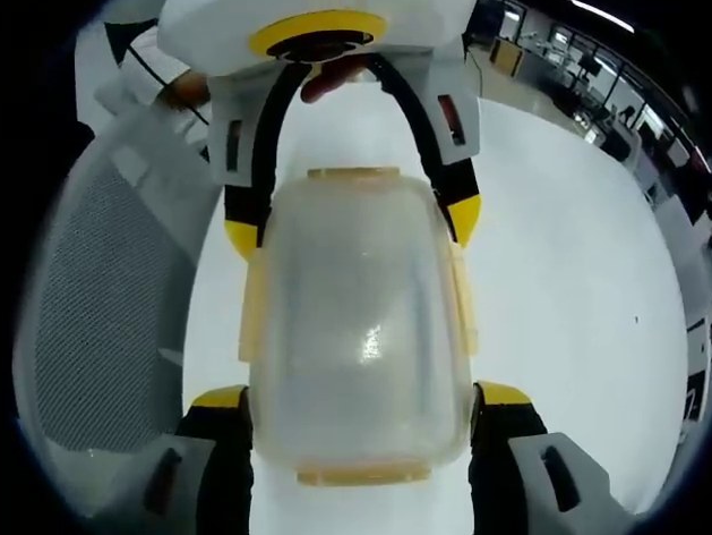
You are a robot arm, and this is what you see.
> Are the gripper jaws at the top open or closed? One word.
Open
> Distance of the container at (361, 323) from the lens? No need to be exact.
Around 14 cm.
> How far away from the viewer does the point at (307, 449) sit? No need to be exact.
Around 11 cm.
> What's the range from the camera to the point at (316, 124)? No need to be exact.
Around 30 cm.
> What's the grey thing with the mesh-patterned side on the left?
It looks like a plastic basket or bin.
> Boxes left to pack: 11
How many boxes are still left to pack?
11 boxes
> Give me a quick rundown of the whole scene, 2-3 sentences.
Black, white and yellow gripper fingers are around a translucent box with tan clips over a white table. A grey mesh-sided basket is on the left, and part of a person is visible near the top. An office-like room is in the background.
